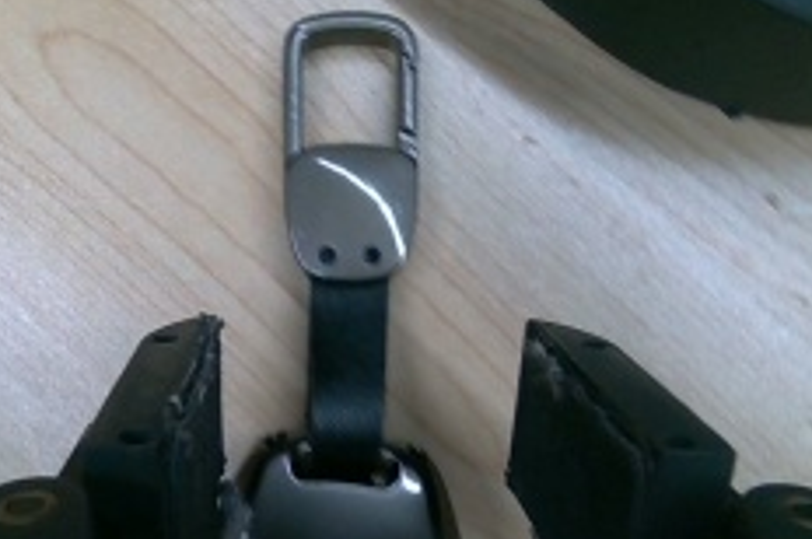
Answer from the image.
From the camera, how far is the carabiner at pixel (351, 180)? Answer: 0.111m
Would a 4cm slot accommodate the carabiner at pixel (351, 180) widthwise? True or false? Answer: true
